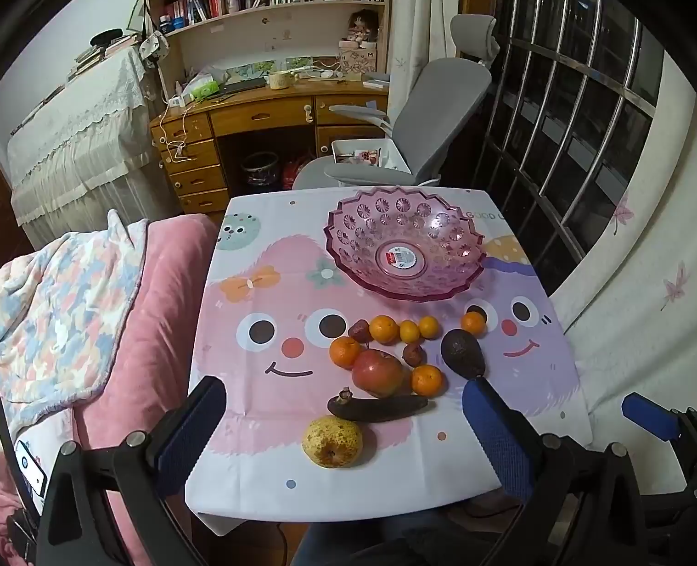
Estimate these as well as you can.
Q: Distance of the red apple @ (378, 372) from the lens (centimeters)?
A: 33.5cm
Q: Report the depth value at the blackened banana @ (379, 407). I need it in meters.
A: 0.340m
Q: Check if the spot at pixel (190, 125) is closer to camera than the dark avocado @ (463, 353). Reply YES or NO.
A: NO
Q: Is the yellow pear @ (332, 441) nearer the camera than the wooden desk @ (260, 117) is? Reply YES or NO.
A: YES
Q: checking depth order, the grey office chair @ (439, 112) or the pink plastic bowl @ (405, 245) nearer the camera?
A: the pink plastic bowl
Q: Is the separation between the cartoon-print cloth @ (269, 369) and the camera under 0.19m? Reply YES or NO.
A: NO
